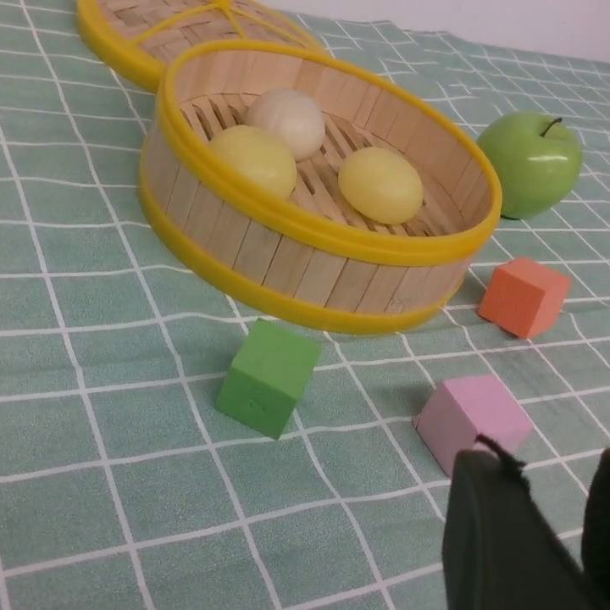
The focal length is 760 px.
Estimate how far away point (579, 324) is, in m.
0.52
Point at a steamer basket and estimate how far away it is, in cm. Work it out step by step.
Location: (344, 274)
Endpoints: (156, 114), (468, 265)
Size in the image = √((468 - 156)² + (265 - 114)²) = 347 px
True size ≈ 19.4 cm
Distance from the camera = focal length · true size / size in the image = 760 · 19.4 / 347 = 42.5 cm
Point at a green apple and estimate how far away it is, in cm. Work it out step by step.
Location: (529, 145)
Endpoints: (517, 112), (550, 207)
Size in the image = √((550 - 517)² + (207 - 112)²) = 101 px
True size ≈ 7.3 cm
Distance from the camera = focal length · true size / size in the image = 760 · 7.3 / 101 = 54.9 cm
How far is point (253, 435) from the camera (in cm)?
35.1
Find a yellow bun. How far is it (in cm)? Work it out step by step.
Location: (378, 174)
Endpoints: (343, 162), (419, 206)
Size in the image = √((419 - 343)² + (206 - 162)²) = 88 px
True size ≈ 5.4 cm
Distance from the camera = focal length · true size / size in the image = 760 · 5.4 / 88 = 46.6 cm
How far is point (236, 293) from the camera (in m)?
0.41
